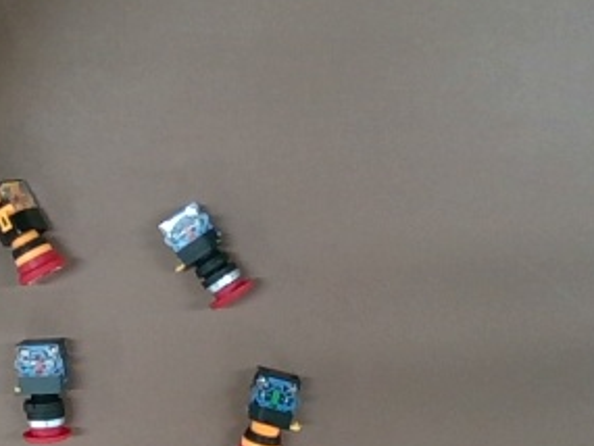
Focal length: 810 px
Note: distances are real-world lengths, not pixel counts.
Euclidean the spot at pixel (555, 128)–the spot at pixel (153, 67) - 30.6 cm
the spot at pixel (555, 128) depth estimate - 64.2 cm
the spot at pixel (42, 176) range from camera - 60.7 cm
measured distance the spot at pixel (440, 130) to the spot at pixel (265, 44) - 14.7 cm
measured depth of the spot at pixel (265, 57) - 61.8 cm
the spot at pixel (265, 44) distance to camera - 61.8 cm
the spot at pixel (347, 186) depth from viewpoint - 62.9 cm
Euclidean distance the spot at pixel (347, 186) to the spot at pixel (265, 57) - 11.5 cm
